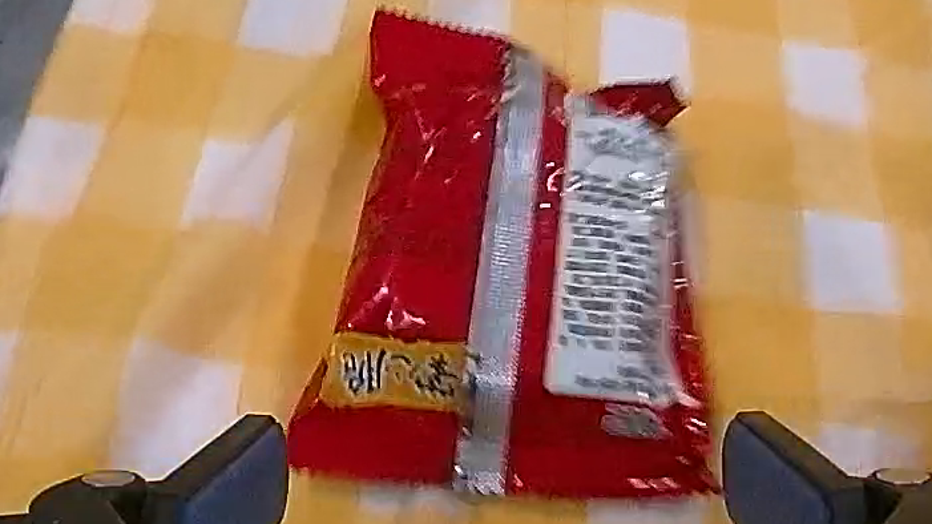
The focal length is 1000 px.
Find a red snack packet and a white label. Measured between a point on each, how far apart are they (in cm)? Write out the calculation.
Red snack packet: at (517, 338), depth ≈ 20.4 cm
White label: at (606, 350), depth ≈ 20.4 cm
Gap in the image plane ≈ 1.9 cm
Depth gap = 20.4 − 20.4 = 0.0 cm
Total distance = √(gap in the image plane² + depth gap²) = √(1.9² + 0.0²) = 1.9 cm
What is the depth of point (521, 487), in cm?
19.8
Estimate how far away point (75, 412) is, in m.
0.198
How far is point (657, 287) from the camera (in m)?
0.213
